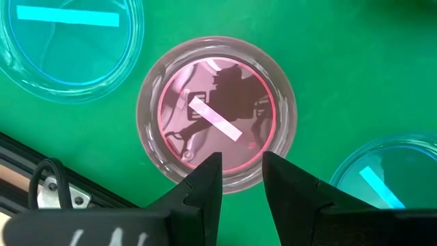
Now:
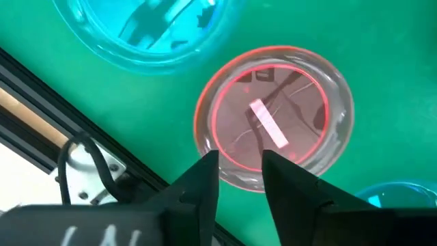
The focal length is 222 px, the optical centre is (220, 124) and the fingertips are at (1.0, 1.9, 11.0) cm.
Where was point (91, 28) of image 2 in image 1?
[18, 65]
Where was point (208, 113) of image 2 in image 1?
[153, 124]
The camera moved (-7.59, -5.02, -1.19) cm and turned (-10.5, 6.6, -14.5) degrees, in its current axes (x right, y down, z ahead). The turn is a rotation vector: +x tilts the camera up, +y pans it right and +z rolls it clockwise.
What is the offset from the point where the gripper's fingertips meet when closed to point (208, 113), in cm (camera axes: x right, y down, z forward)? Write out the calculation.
Match in image 1: (153, 124)
Lens distortion: small
Without the rotation = (153, 124) rotated by (10.5, -6.6, 14.5) degrees = (130, 61)
Parallax in x = 130 − 208 = -78 px
Pixels from centre = 130 − 220 = -90 px
Depth = (focal length × move right − pixels from centre × move ahead) ÷ parallax = (222 × (-7.59) − (-90) × (-1.19)) ÷ (-78) = (-1684.98 − 107.1) ÷ (-78) = -1792.08 ÷ (-78) = 23.0 cm
Right of the camera = (x − centre x) × depth ÷ focal length = (208 − 220) × 23.0 ÷ 222 = -1.2 cm
Down from the camera = (y − centre y) × depth ÷ focal length = (113 − 124) × 23.0 ÷ 222 = -1.1 cm
Offset = (right, down, depth) − fingertips = (-1.2, -1.1, 23.0) − (1.0, 1.9, 11.0) = (-2.2, -3.0, 12.0) cm
Between the fingers? no
